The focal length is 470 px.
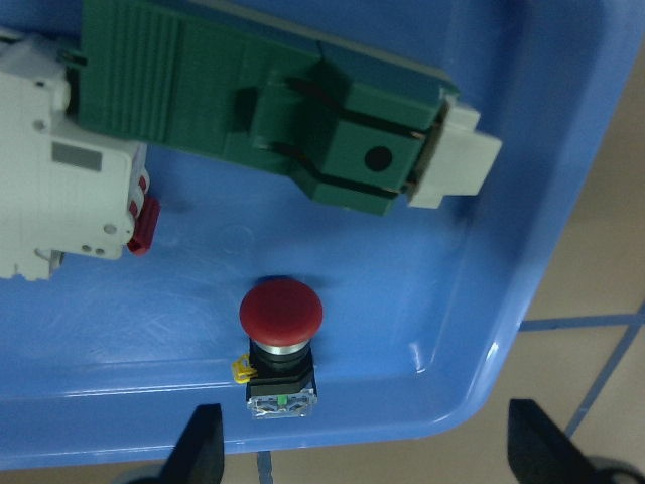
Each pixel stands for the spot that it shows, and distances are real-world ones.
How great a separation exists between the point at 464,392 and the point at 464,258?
84mm

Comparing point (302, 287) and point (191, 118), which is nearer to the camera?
point (191, 118)

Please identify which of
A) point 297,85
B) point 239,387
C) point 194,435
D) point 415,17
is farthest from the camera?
point 239,387

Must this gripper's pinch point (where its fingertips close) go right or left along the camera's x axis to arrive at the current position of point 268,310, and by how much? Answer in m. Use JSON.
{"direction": "left", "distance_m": 0.038}

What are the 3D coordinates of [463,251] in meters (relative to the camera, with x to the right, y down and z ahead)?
(0.070, 0.004, 0.236)

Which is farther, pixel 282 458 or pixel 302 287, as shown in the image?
pixel 282 458

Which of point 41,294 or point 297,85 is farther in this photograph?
point 41,294

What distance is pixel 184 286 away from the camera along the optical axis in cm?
22.9

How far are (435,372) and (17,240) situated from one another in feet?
0.75

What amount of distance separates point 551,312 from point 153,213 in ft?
0.75

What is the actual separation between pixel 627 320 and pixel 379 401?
0.16m

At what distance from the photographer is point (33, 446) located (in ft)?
0.84

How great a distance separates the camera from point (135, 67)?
13.9 cm

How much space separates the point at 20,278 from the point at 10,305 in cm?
1.9

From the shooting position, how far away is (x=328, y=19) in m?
0.16

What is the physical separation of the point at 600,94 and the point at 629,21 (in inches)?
0.92

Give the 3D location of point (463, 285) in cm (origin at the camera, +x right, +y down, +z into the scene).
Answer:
(7.3, 2.2, 24.7)

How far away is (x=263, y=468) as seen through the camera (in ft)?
1.14

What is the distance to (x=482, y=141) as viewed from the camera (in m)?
0.16

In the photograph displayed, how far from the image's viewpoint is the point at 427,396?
287 mm

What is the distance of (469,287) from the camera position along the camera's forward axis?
24.3cm

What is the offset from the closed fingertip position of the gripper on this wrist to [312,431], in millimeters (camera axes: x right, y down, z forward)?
(-20, 52, 114)

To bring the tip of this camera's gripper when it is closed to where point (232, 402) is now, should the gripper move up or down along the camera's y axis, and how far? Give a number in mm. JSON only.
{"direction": "down", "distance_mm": 37}

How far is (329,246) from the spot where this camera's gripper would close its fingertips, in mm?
86

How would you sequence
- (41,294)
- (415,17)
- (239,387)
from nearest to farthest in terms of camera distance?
(415,17)
(41,294)
(239,387)

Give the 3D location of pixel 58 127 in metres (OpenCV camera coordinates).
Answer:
(-0.082, -0.036, 0.144)

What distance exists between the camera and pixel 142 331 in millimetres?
244
